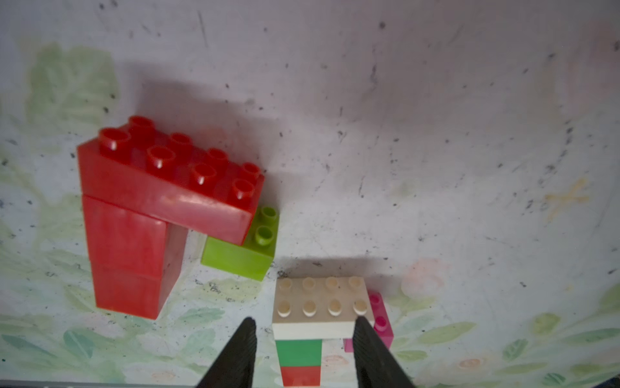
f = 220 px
By my estimate, the pink brick @ 383,318 is 5.8 inches from the camera.
The camera is separated from pixel 519,175 by 4.5 inches.
Measured from the camera, pixel 350,86 is 3.6 inches away.
With pixel 135,29 set to zero depth, pixel 305,290 sits at 2.6 inches.
The distance from pixel 205,173 to the pink brick @ 383,318 is 5.5 inches.
From the lens, pixel 437,89 is about 3.7 inches away.
